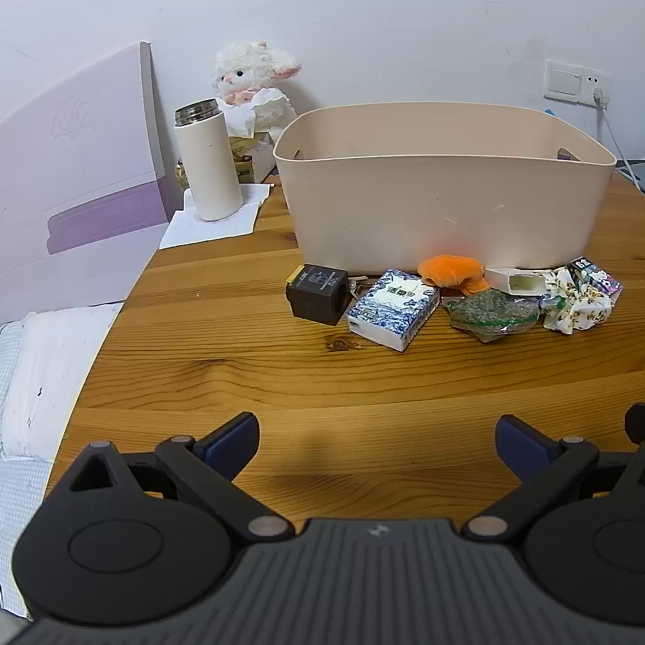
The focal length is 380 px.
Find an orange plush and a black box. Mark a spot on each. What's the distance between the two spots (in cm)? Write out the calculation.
Orange plush: at (450, 271), depth ≈ 27.9 cm
Black box: at (317, 293), depth ≈ 27.6 cm
Offset across the image ≈ 10.1 cm
Depth offset = 27.9 − 27.6 = 0.3 cm
Straight-line distance = √(offset across the image² + depth offset²) = √(10.1² + 0.3²) = 10.1 cm
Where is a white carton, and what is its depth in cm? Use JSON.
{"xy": [516, 281], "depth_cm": 26.5}
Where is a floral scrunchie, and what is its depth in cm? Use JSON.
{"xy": [575, 305], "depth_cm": 26.4}
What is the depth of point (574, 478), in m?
0.074
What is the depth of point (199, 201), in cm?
42.0
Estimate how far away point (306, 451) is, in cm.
21.9
